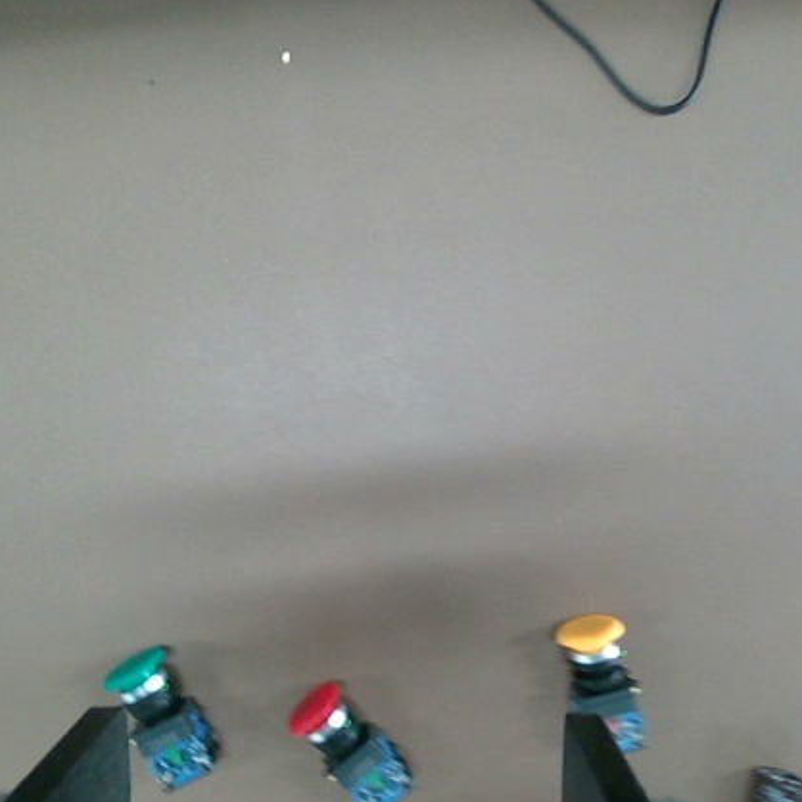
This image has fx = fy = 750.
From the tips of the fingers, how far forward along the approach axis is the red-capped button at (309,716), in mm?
I'd say 262 mm.
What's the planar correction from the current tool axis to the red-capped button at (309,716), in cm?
The gripper should go 4.1 cm left and 12.2 cm down.
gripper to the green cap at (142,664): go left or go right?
Hmm, left.
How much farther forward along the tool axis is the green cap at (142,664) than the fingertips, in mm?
Approx. 263 mm.
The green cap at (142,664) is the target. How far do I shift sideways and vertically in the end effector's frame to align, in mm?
In gripper coordinates, pointing the fingers straight at the green cap at (142,664) calls for a shift of 139 mm left and 90 mm down.
